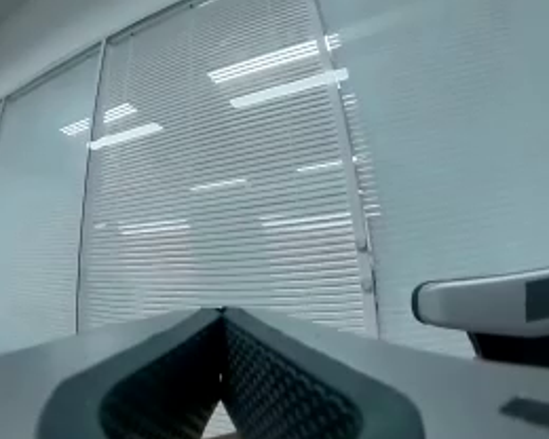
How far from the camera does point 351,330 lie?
2.801 feet

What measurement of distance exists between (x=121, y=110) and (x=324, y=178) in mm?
950

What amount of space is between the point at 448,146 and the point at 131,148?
1.13m

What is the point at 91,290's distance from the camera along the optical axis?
1.14 metres

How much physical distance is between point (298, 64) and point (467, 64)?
54.8 cm

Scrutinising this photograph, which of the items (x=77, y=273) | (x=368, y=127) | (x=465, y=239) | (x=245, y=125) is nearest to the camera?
(x=465, y=239)

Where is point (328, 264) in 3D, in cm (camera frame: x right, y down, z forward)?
(14.9, 12.7, 90.2)

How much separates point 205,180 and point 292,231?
34.8 cm

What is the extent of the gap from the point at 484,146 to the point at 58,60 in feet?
7.00

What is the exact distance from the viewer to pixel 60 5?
1655 mm

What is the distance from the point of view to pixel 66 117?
138.0 centimetres

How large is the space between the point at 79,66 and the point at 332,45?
55.06 inches

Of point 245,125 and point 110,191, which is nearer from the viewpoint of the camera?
point 245,125

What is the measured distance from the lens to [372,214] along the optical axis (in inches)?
35.00

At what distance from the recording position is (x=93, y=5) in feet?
4.90

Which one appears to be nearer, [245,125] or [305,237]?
[305,237]

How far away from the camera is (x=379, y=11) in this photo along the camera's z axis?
0.96 meters

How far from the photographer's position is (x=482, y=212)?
0.81 m

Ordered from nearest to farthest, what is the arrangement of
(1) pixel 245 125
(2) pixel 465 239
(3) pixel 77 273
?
(2) pixel 465 239 → (1) pixel 245 125 → (3) pixel 77 273

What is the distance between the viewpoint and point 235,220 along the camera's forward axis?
3.297ft

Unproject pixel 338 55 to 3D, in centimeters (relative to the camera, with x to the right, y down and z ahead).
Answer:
(23.2, -53.9, 98.2)

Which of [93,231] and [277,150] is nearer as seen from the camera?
[277,150]

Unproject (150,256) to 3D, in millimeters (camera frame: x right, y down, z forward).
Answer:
(-430, 141, 1080)
